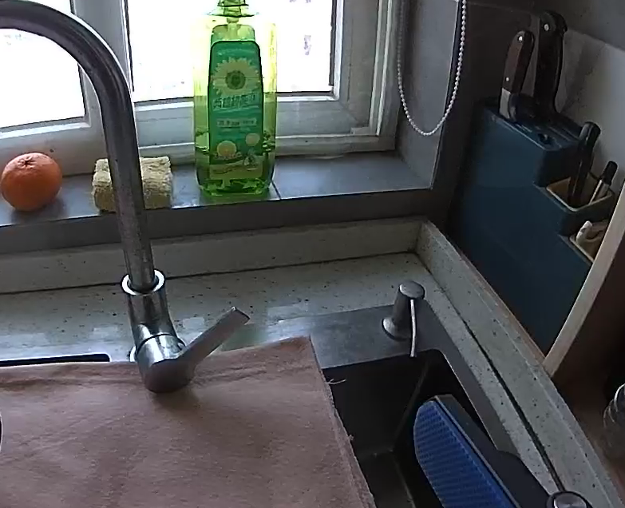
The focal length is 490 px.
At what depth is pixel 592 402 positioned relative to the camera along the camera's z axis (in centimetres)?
42.5

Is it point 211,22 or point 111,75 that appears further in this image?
point 211,22

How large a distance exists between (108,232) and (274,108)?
0.232 metres

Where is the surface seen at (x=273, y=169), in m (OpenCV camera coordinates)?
(-0.044, -0.098, 0.569)

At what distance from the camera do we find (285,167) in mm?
635

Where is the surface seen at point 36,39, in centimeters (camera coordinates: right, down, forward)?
(-33.1, -27.3, 50.1)

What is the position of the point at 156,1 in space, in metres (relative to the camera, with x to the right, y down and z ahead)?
(-0.183, -0.321, 0.544)

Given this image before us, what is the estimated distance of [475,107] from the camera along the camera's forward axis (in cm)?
56.0

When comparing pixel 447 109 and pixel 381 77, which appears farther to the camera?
pixel 381 77

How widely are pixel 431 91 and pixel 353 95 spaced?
0.486 ft

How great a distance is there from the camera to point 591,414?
1.354ft

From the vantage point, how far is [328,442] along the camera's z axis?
1.163 feet

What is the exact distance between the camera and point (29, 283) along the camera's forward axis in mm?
507

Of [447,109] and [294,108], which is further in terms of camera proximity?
[294,108]

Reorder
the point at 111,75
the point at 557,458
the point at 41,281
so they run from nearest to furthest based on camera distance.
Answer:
the point at 111,75, the point at 557,458, the point at 41,281

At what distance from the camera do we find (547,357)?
0.438m

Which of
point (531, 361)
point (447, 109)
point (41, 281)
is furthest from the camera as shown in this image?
point (447, 109)

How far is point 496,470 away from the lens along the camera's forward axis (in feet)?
0.284

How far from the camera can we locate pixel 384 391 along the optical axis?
46.3 cm

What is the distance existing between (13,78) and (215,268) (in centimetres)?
36.2

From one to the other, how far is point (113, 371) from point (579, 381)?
0.452 m

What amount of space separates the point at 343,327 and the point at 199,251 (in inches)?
7.30

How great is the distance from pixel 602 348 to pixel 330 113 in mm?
484
